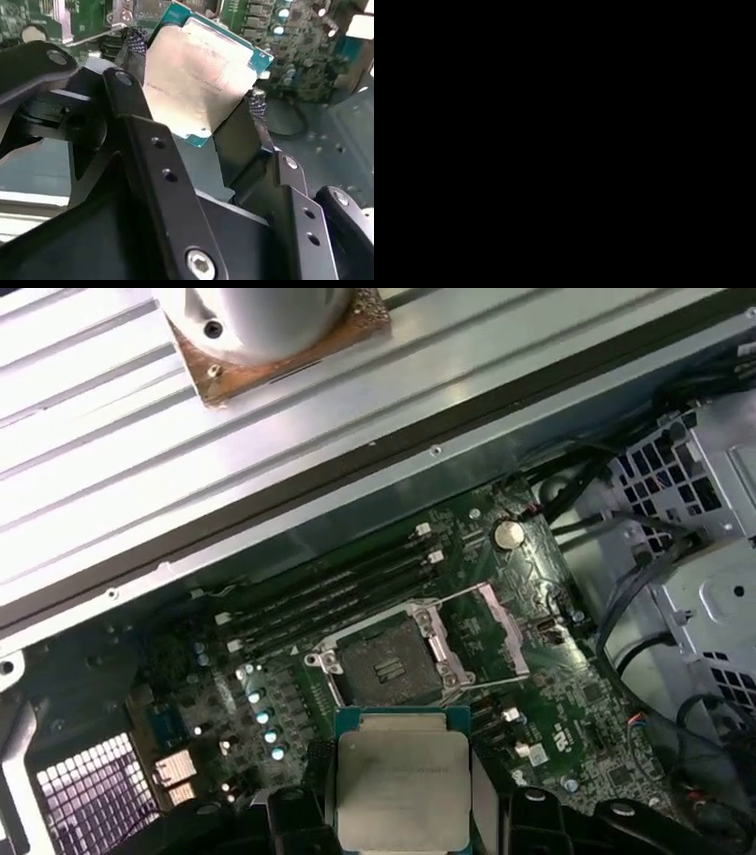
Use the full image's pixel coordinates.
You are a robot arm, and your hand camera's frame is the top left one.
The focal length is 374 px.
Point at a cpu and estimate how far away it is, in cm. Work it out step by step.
Location: (202, 79)
Edges: (147, 48), (237, 104)
Apparent size = √((237 - 147)² + (104 - 48)²) = 106 px
Real size ≈ 4.3 cm
Depth = focal length · real size / apparent size = 374 · 4.3 / 106 = 15.2 cm
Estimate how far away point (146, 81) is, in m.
0.145
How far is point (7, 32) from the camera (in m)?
0.321
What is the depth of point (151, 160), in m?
0.079
